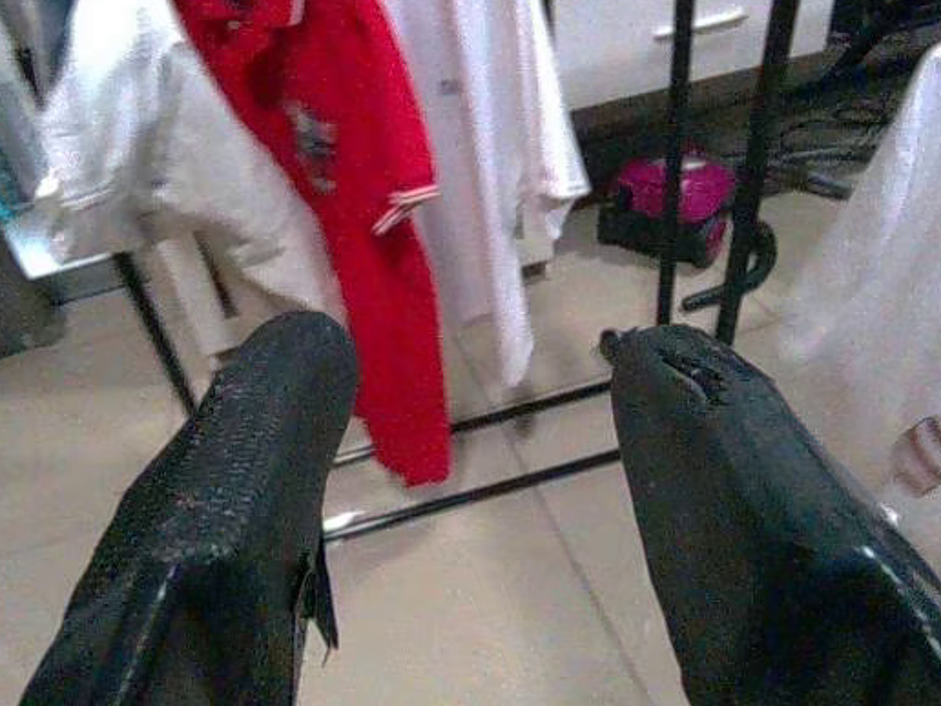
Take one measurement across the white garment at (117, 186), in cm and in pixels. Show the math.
Actual size ≈ 19.5 cm
Edges: (51, 229), (233, 111)
Apparent size = √((233 − 51)² + (229 − 111)²) = 217 px
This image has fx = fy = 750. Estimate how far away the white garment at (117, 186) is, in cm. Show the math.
Depth = focal length × actual size ÷ apparent size = 750 × 19.5 ÷ 217 = 67.4 cm
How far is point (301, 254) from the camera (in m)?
0.741
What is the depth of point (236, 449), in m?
0.067
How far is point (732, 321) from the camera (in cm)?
112.1
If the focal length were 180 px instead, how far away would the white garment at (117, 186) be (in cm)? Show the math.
Depth = focal length × actual size ÷ apparent size = 180 × 19.5 ÷ 217 = 16.2 cm
